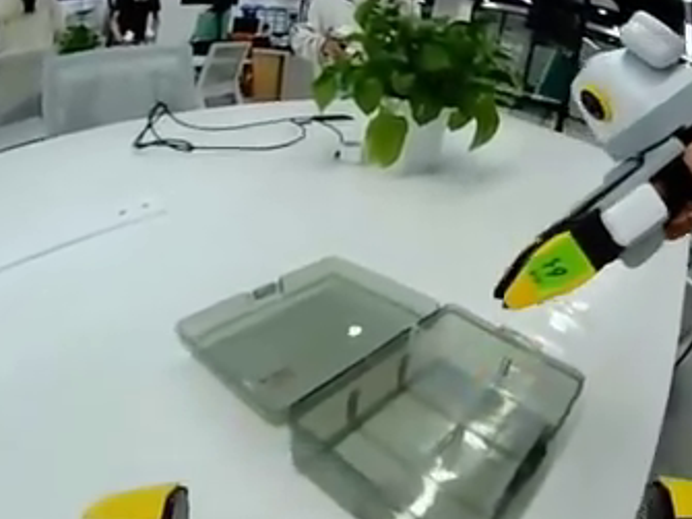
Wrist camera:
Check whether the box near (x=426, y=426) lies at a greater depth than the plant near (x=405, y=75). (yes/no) no
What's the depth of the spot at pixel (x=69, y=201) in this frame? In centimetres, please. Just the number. 52.2
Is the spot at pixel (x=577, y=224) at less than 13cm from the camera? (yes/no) no
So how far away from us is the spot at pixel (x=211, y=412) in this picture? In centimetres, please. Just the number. 25.7
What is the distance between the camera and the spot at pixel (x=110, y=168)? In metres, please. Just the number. 0.646
